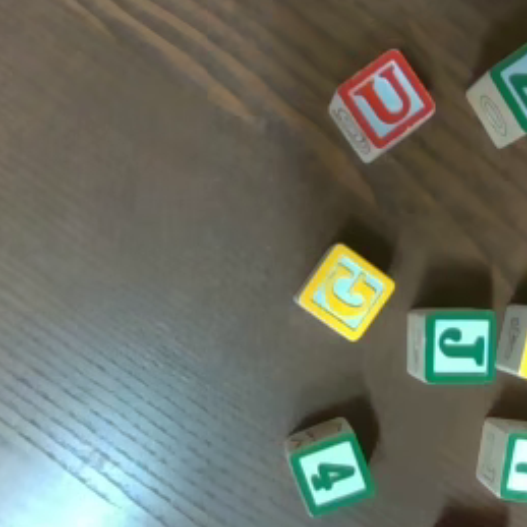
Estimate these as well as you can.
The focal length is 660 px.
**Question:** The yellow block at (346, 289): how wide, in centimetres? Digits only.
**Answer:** 3.1

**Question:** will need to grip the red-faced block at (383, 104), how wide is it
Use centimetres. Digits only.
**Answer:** 3.4

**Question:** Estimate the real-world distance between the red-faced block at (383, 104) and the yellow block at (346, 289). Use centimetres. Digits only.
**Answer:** 7.4

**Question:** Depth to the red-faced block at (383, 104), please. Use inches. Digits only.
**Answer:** 10.3

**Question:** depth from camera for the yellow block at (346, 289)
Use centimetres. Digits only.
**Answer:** 26.8

